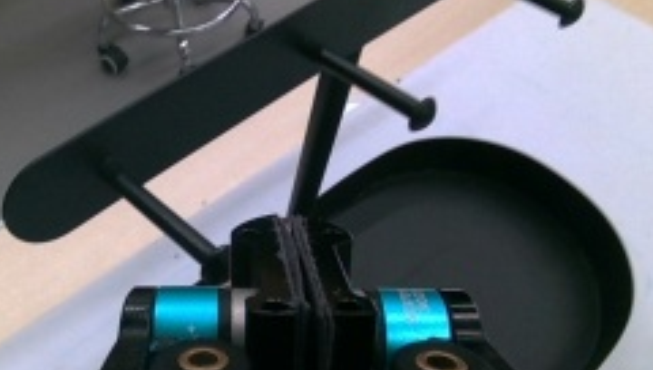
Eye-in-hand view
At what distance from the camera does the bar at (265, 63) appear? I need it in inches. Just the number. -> 6.2
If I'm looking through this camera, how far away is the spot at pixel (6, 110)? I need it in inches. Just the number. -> 48.8
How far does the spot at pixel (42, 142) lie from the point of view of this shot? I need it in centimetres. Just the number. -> 119.8
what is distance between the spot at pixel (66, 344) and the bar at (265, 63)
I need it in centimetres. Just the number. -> 20.7
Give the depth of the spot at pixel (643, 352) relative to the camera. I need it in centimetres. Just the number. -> 33.1
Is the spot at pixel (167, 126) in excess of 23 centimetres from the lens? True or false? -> False
